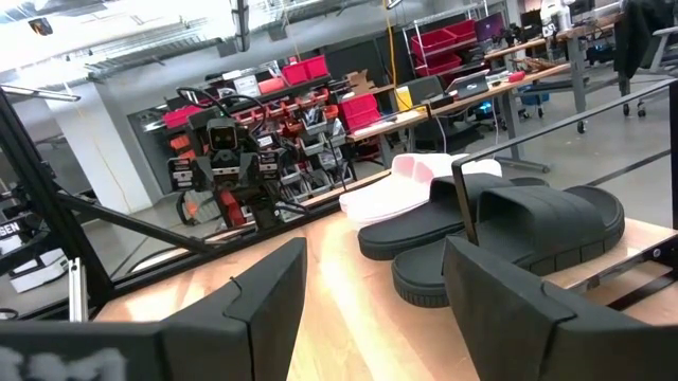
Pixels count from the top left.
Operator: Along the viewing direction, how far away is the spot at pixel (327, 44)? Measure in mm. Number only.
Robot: 5201
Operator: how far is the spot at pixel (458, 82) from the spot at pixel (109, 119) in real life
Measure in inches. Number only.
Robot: 187.4
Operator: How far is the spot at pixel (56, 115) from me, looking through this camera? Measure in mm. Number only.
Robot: 4653
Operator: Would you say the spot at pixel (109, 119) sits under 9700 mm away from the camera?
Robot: yep
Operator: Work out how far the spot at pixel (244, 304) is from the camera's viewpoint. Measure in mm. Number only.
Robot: 63
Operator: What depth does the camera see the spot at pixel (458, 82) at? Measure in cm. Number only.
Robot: 258.4
